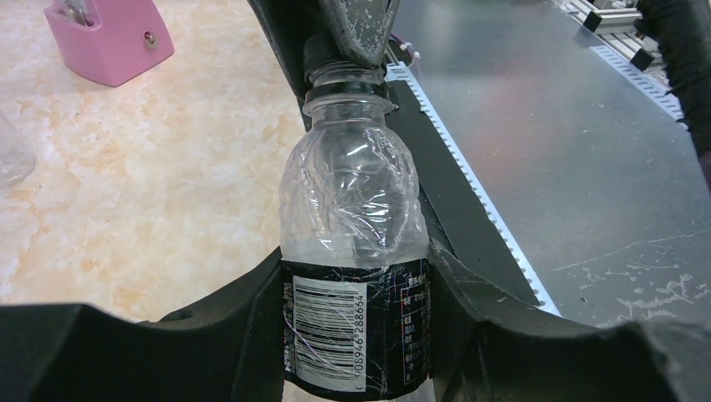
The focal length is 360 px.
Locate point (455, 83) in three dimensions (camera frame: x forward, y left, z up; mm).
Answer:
(507, -132, 165)

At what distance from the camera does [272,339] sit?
100mm

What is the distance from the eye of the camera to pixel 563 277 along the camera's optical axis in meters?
0.331

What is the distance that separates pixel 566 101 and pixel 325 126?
50.2 cm

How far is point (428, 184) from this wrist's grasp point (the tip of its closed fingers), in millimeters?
248

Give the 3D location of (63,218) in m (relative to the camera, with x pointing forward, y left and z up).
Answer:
(0.322, 0.269, -0.015)

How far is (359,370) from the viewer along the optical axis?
10.5 centimetres

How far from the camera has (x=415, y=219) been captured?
115 millimetres

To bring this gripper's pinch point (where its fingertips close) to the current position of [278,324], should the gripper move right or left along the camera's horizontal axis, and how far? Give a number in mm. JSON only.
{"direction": "left", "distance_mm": 25}

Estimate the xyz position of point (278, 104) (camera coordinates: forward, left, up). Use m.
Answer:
(0.450, 0.103, 0.121)

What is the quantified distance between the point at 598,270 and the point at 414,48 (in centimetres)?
39.4

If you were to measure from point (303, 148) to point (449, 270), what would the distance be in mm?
61

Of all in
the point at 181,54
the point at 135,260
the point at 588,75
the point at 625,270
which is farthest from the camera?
the point at 588,75

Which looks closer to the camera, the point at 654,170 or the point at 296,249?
the point at 296,249

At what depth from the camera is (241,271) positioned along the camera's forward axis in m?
0.310

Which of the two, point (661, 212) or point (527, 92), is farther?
point (527, 92)

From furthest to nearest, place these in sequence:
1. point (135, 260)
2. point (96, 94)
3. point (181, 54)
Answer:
point (181, 54) → point (96, 94) → point (135, 260)

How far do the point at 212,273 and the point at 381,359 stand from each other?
241mm

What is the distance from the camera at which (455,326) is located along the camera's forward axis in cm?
10.0

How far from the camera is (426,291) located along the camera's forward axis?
0.118 metres

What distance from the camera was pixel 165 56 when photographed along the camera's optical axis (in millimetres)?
481

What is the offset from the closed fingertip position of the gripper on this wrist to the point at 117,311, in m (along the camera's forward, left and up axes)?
(0.125, 0.186, -0.065)

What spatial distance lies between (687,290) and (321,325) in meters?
0.392

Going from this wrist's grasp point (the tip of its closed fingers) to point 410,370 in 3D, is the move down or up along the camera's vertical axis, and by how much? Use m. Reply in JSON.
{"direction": "down", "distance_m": 0.033}

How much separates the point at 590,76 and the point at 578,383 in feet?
2.084

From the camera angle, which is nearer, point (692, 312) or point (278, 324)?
point (278, 324)

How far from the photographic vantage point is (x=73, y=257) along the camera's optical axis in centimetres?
30.1
